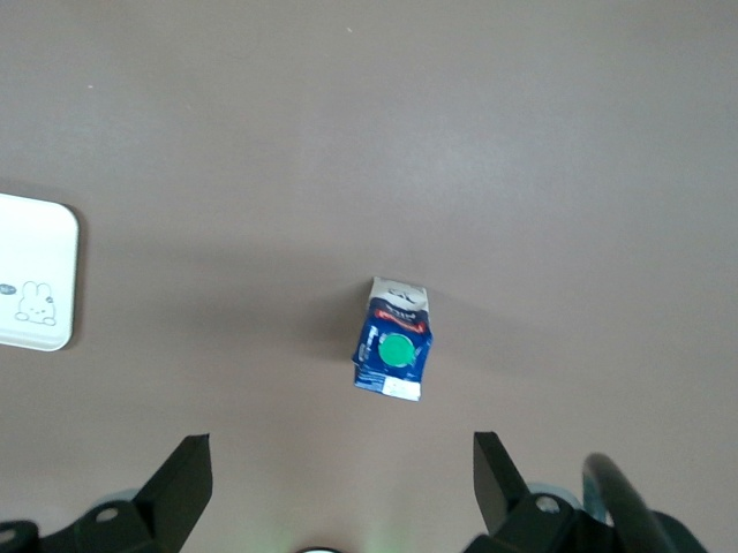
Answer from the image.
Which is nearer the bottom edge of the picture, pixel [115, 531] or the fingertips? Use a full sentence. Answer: Pixel [115, 531] is nearer the bottom of the picture than the fingertips.
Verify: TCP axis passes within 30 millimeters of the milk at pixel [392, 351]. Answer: No
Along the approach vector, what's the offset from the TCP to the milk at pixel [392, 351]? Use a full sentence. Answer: Counting only the direction the gripper points, the milk at pixel [392, 351] is ahead of the jaw tips by 28.0 centimeters.
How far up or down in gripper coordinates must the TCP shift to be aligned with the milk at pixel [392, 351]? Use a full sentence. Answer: In the gripper's frame, the vertical correction needed to align with the milk at pixel [392, 351] is 4.7 centimeters down.
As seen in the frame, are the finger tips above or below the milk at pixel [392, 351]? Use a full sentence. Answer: The finger tips appear below the milk at pixel [392, 351] in the frame.
